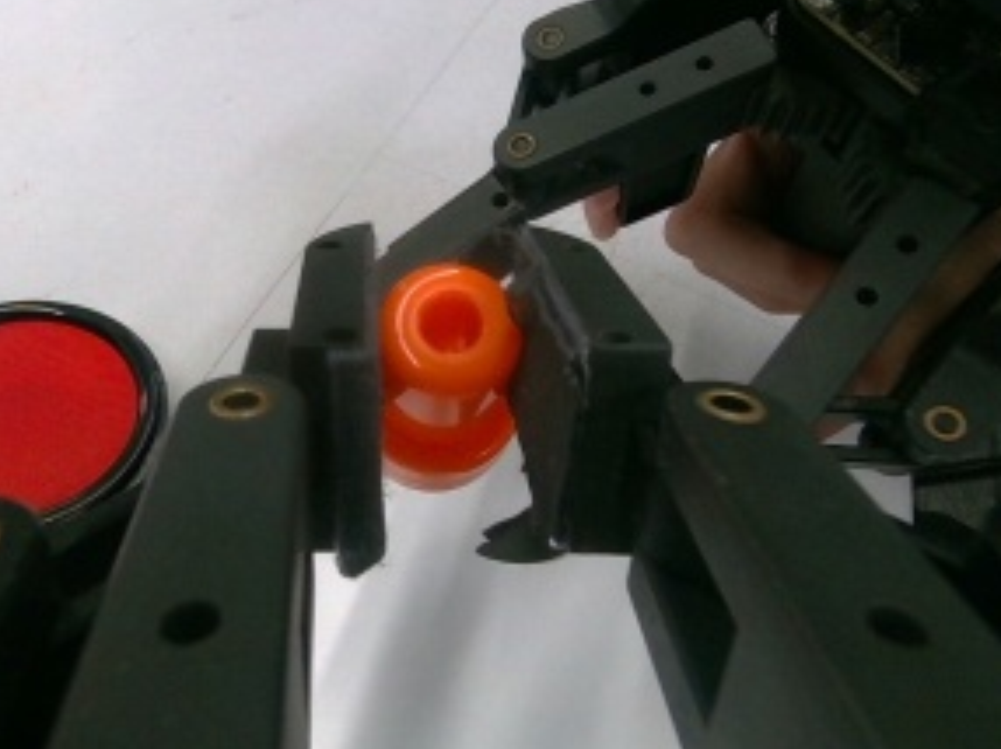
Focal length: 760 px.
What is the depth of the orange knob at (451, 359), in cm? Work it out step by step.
True size ≈ 3.2 cm
Edges: (451, 264), (451, 488)
Size in the image = 488 - 264 = 224 px
Distance = focal length * true size / size in the image = 760 * 3.2 / 224 = 10.9 cm
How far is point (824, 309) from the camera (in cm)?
11.6
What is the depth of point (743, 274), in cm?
17.2
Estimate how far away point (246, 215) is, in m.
0.248
